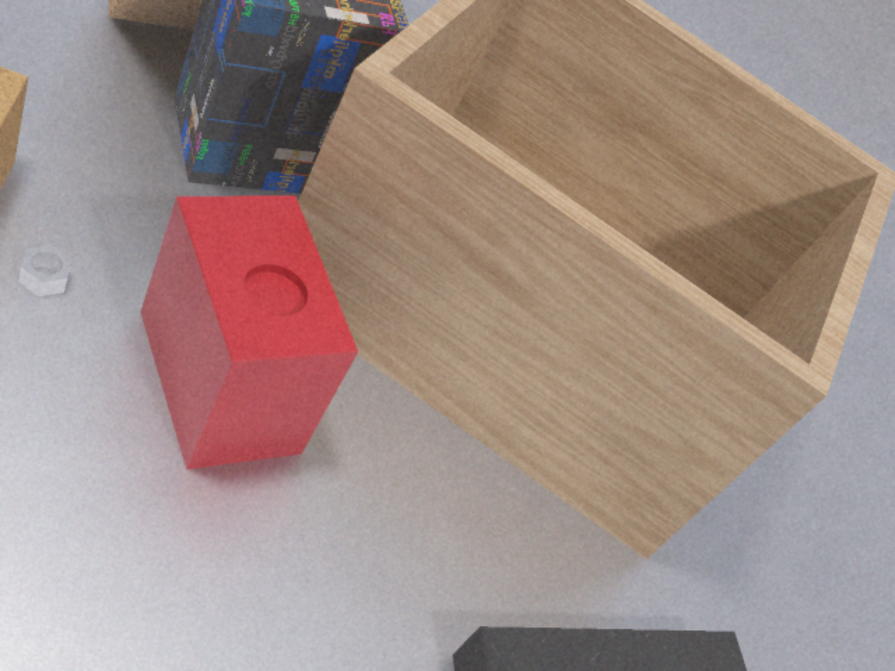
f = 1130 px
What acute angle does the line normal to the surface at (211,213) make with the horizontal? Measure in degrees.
90
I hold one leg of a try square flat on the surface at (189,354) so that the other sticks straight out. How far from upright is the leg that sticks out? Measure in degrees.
90
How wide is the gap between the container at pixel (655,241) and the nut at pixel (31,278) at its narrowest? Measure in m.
0.074
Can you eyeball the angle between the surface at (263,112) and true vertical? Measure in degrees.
0
